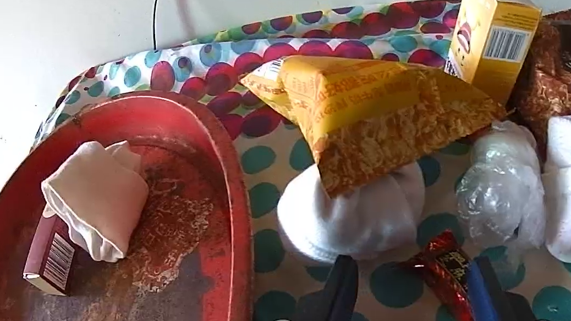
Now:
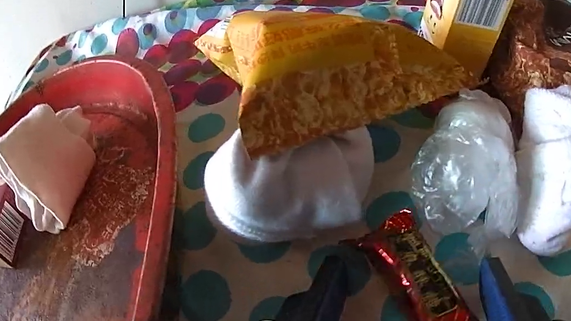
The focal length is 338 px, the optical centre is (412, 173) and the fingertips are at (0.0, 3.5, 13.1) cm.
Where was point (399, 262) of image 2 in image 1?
[451, 277]
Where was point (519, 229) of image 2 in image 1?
[547, 241]
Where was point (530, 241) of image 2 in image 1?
[556, 250]
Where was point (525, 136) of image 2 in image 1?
[550, 160]
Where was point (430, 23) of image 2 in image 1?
[458, 55]
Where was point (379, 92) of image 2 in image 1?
[425, 130]
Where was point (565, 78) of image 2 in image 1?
out of view
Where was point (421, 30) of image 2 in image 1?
[449, 60]
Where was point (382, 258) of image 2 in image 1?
[434, 273]
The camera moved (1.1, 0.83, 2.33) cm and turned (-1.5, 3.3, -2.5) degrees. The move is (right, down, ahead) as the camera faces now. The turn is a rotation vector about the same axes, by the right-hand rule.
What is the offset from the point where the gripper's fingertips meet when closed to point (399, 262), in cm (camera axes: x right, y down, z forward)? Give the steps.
Same point in image 1: (451, 277)
Lens distortion: too large to triangulate
Estimated depth ≈ 11.6 cm
Right of the camera = (x − centre x) × depth ÷ focal length = (399 − 412) × 11.6 ÷ 338 = -0.4 cm
Down from the camera = (y − centre y) × depth ÷ focal length = (262 − 173) × 11.6 ÷ 338 = 3.1 cm
Offset = (right, down, depth) − fingertips = (-0.4, 3.1, 11.6) − (0.0, 3.5, 13.1) = (-0.4, -0.4, -1.5) cm
Would closing now pinch that exact spot? yes
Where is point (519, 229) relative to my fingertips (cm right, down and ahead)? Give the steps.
Same point in image 1: (547, 241)
Lens distortion: small
Corrected for the turn = (547, 241) rotated by (1.5, -3.3, 2.5) degrees = (522, 236)
Disparity in y = 236 − 229 = 7 px, too small to triangulate
Estimated depth ≈ 12.9 cm
Right of the camera ≈ 4.3 cm
Down from the camera ≈ 2.2 cm
Offset = (right, down, depth) − fingertips = (4.3, 2.2, 12.9) − (0.0, 3.5, 13.1) = (4.3, -1.3, -0.2) cm
Would closing now pinch that exact spot? maybe
